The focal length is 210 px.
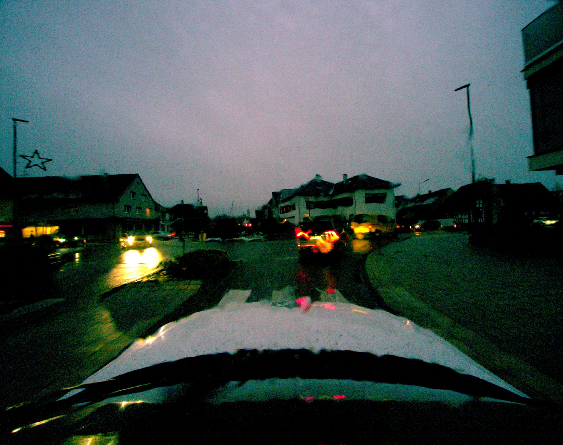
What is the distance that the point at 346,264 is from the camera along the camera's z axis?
7.59m

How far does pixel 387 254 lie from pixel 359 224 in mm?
9079

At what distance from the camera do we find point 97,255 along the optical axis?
41.9ft

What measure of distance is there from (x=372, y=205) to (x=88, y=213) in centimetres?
4831

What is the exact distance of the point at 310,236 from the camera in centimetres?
872

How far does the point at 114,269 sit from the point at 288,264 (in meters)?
6.45

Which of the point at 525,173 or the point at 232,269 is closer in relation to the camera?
the point at 232,269

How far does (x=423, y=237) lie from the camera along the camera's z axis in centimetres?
1367

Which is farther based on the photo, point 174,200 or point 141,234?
point 141,234

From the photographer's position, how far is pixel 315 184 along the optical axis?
159 ft

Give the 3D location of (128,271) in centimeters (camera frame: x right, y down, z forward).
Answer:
(-540, 172, 723)

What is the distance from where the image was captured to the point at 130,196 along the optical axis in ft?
130

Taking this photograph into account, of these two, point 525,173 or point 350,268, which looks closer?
point 350,268

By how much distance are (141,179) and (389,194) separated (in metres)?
47.3

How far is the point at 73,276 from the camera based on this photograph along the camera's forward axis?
6.94 metres

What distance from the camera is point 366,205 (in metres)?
36.6

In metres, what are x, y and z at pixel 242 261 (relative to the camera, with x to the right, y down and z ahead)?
(-1.68, 1.55, 8.31)

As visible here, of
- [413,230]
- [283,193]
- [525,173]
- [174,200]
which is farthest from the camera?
[283,193]

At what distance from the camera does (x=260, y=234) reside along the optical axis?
63.7ft

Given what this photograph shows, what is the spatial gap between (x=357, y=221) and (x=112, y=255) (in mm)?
16823

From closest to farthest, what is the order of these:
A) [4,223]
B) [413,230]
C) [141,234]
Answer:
1. [141,234]
2. [4,223]
3. [413,230]

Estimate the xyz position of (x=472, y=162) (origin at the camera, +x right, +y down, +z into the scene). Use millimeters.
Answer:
(9957, -3082, 11203)

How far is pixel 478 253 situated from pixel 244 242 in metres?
13.2
